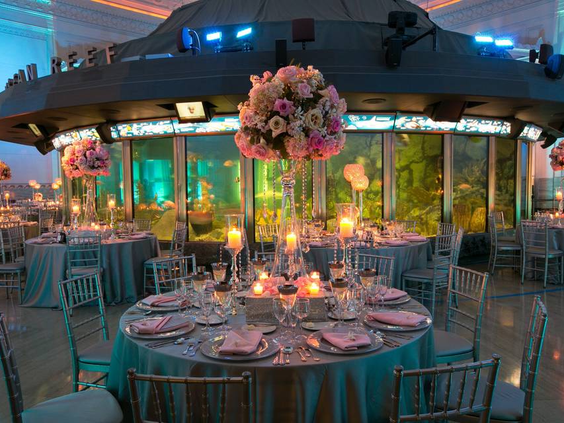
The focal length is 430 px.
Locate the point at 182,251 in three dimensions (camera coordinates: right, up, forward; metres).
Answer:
(-1.58, -0.63, 6.85)

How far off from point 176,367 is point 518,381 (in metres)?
2.95

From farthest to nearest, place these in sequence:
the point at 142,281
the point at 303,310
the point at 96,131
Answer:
the point at 96,131, the point at 142,281, the point at 303,310

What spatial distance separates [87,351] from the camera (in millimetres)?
2886

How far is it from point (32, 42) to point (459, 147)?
554 inches

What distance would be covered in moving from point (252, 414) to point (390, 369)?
2.47ft

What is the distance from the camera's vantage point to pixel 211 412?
6.62ft

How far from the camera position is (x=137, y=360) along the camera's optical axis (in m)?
2.26

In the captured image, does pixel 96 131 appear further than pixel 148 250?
Yes

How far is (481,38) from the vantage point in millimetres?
9227

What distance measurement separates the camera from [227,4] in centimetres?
1035

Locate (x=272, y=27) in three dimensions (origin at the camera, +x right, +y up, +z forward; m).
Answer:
(-0.19, 3.68, 8.66)

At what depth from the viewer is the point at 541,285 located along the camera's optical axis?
6.98 meters

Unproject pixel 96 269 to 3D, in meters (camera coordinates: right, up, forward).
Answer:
(-2.50, -0.78, 5.83)

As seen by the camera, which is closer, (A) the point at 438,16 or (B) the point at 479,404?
(B) the point at 479,404

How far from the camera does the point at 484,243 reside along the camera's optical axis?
9.26 metres

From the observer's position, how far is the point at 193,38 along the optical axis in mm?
7982

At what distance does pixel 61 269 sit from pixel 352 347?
16.8ft

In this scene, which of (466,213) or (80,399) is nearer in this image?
(80,399)

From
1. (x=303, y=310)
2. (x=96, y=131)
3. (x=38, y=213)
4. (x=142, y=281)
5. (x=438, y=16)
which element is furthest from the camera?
(x=438, y=16)

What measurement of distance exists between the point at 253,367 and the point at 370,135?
7.22m

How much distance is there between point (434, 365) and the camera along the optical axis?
249 centimetres

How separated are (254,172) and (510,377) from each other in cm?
584
